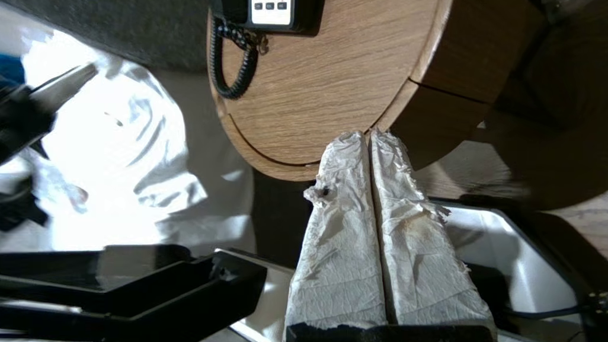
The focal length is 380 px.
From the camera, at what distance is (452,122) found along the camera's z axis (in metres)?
0.383

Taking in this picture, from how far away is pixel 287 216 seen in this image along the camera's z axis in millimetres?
1052

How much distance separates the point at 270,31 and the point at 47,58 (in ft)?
2.543

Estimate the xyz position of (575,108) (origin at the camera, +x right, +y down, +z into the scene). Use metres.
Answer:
(0.526, -0.121, 0.692)

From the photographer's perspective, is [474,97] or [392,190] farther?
[474,97]

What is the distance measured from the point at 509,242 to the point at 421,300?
0.600 metres

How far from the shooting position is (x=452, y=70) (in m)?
0.322

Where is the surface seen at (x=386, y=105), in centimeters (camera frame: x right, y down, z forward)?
(7.3, -5.8, 33.0)

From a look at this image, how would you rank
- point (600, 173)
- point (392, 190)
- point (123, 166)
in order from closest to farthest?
1. point (392, 190)
2. point (600, 173)
3. point (123, 166)

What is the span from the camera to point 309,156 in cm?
41.3

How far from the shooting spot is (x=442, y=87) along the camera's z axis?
330 mm

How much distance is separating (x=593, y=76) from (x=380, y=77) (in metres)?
0.587

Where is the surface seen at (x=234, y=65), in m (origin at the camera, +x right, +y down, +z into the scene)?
(-0.094, -0.143, 0.523)

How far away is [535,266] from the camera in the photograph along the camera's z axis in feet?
1.823

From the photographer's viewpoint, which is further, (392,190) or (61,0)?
(61,0)

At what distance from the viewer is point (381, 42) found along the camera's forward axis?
33.1cm

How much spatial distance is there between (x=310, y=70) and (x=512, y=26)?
210 millimetres

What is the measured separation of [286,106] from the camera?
0.442 metres

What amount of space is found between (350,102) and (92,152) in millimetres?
717

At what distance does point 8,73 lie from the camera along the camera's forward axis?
1.258 metres

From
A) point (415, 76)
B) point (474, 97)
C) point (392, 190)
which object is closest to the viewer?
point (392, 190)

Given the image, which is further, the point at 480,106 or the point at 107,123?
the point at 107,123

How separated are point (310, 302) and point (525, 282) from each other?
62.3 cm
